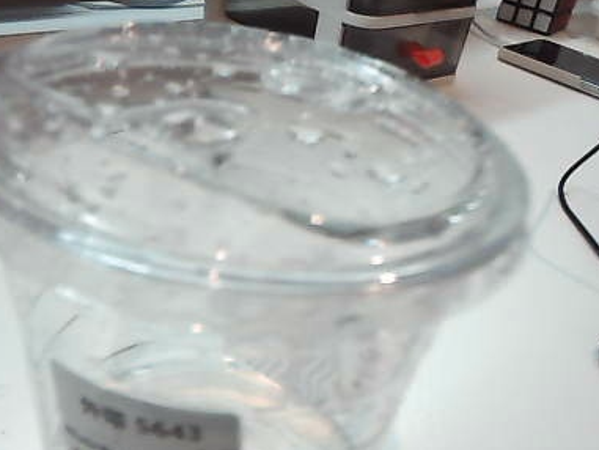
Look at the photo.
<question>checking depth order, the spot at <499, 33> or the spot at <128, 13> nearer the camera?</question>
<answer>The spot at <128, 13>.</answer>
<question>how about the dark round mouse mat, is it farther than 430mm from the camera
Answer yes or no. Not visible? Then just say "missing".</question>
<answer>missing</answer>
<question>Find the phone. Give the pixel, then the depth in mm. Not visible? Then just say "missing".</question>
<answer><596, 77>, 591mm</answer>
<question>Give an estimate of the distance between the spot at <211, 5> and the spot at <565, 326>.</question>
<answer>Approx. 373mm.</answer>
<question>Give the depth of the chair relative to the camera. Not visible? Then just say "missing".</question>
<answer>missing</answer>
